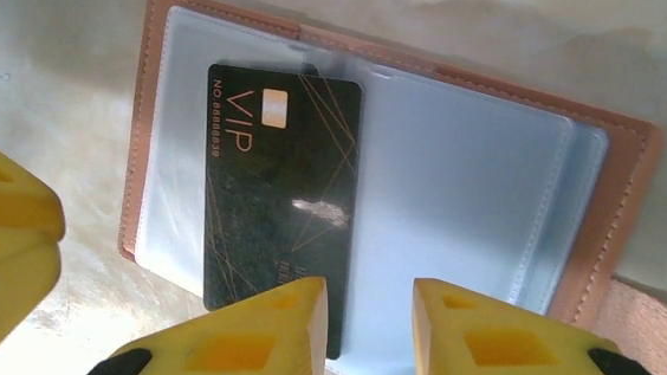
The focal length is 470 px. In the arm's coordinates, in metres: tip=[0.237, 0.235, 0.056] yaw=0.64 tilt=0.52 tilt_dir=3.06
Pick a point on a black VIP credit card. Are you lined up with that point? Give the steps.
Black VIP credit card: at (279, 192)
Where the gripper would land: (424, 239)
Offset right in the picture ~ -0.044 m
Offset up in the picture ~ 0.009 m
Picture right, in the arm's axes = (cos(yaw), sin(yaw)) = (cos(0.64), sin(0.64)) = (0.802, 0.597)
Picture up, in the arm's axes = (-sin(yaw), cos(yaw)) = (-0.597, 0.802)
Move = offset right * picture right + offset up * picture up = -0.044 * (0.802, 0.597) + 0.009 * (-0.597, 0.802) = (-0.041, -0.019) m
New position = tip + move = (0.237, 0.235) + (-0.041, -0.019) = (0.196, 0.216) m
Length of the move = sqrt((-0.041)**2 + (-0.019)**2) = 0.045 m
Lined up (within 0.02 m)? 0.045 >= 0.02, so no
